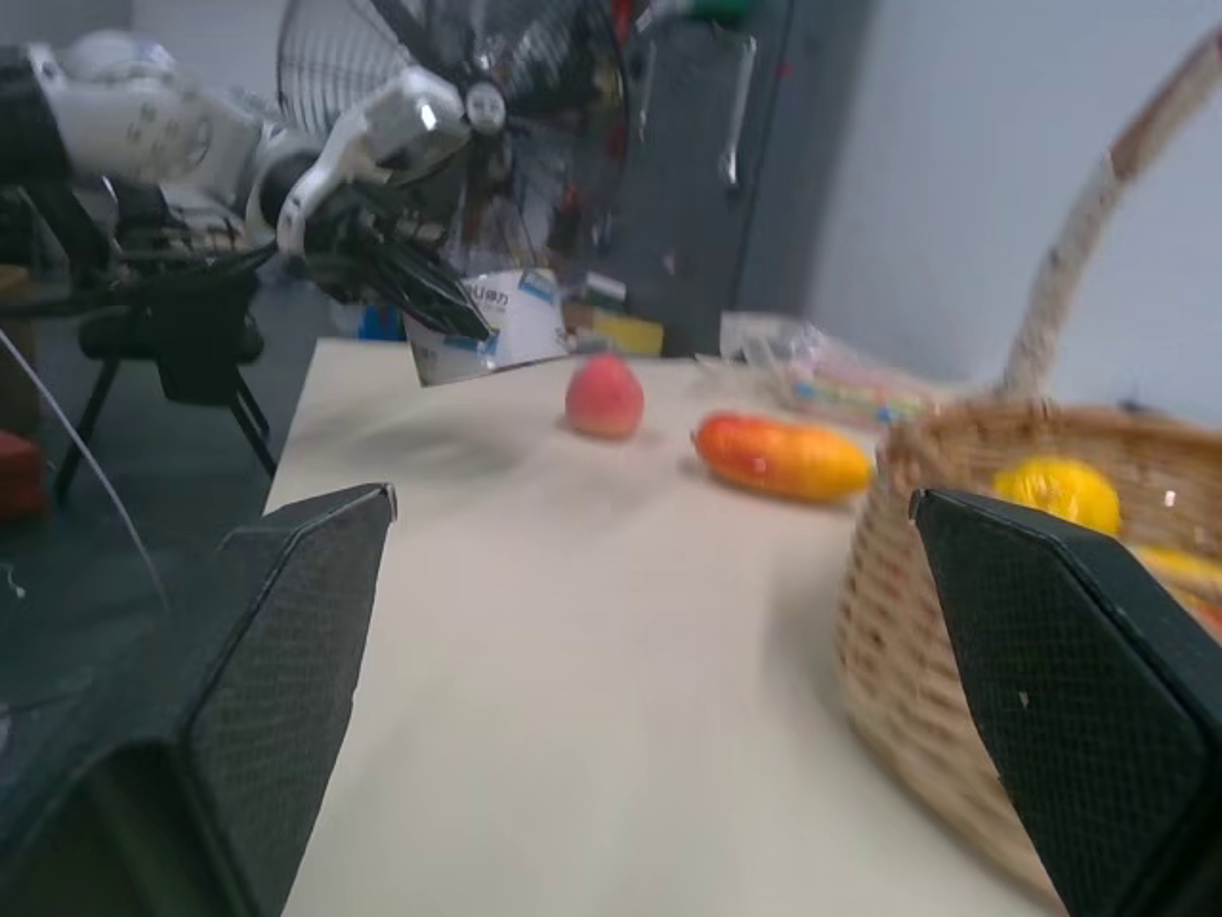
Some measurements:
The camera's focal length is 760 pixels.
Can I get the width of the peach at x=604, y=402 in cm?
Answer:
5.1
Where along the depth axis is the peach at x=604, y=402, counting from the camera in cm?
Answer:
50.8
